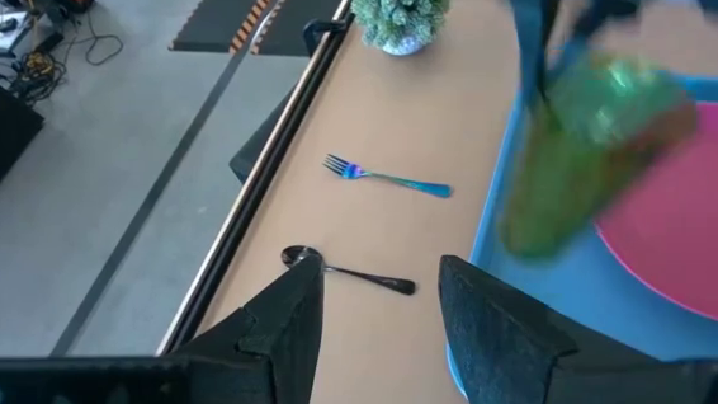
Which lies at a shorter distance from the camera: the spot at pixel (437, 76) or the spot at pixel (0, 53)?
The spot at pixel (437, 76)
Range to the spot at pixel (132, 10)? (Unit: cm)
About 291 cm
Work out how far the spot at pixel (0, 202) is from the camera's viewpoint. (Unit: cm)
About 225 cm
Depth to the spot at pixel (126, 226), please. (Unit: cm)
About 192 cm
Tell me how far into the scene the spot at pixel (193, 226) sits, measured from the camera. (Unit: cm)
About 180 cm
Is the spot at pixel (104, 244) more distant from the camera than 330 cm? Answer yes or no.
No
